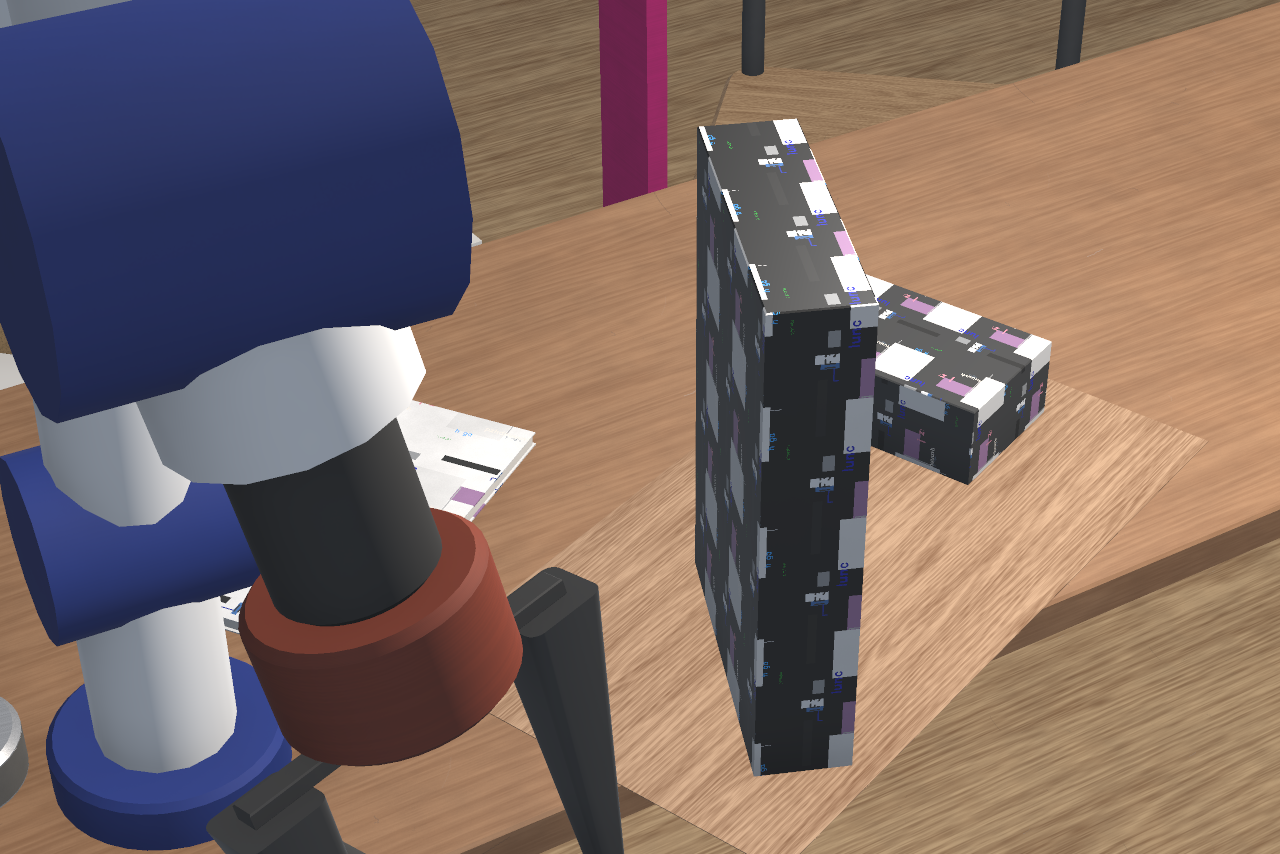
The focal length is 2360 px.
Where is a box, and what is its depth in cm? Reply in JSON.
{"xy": [781, 441], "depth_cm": 118.4}
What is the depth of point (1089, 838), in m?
2.472
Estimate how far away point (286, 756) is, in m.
1.311
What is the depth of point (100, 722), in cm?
127.0
